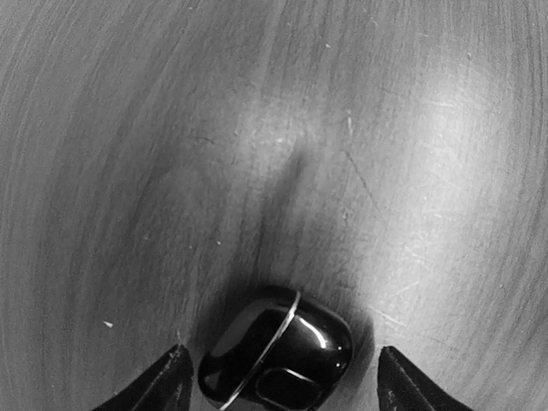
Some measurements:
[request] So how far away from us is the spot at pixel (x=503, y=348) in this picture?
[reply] 9.9 centimeters
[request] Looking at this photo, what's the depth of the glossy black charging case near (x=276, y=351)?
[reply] 8.2 centimeters
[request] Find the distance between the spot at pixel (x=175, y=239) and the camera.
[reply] 10.2 centimeters
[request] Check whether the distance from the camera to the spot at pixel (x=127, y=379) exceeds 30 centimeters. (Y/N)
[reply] N
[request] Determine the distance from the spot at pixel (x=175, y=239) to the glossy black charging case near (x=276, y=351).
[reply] 5.4 centimeters
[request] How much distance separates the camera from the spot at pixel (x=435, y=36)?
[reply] 9.8 centimeters
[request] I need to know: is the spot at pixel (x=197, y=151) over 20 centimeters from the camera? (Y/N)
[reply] N
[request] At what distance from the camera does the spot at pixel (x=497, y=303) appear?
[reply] 9.9 centimeters
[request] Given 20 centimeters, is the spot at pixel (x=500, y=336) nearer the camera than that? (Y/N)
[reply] Y
